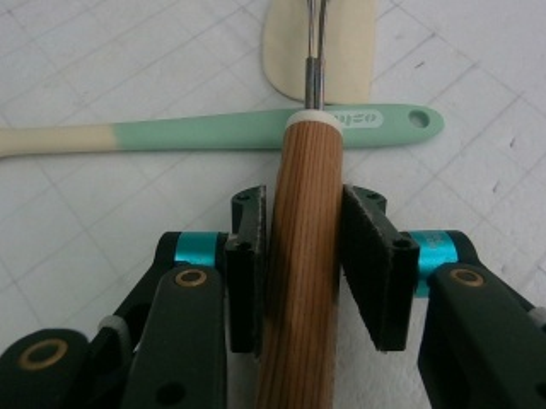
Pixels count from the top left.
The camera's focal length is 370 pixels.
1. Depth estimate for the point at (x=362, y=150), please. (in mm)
Close to 122 mm.
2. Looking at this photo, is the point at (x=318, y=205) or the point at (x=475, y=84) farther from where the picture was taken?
The point at (x=475, y=84), by depth.
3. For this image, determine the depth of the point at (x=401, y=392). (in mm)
It's about 97 mm away.
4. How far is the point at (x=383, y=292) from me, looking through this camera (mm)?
The depth is 68 mm.
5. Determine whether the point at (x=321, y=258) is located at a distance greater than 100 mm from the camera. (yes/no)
No
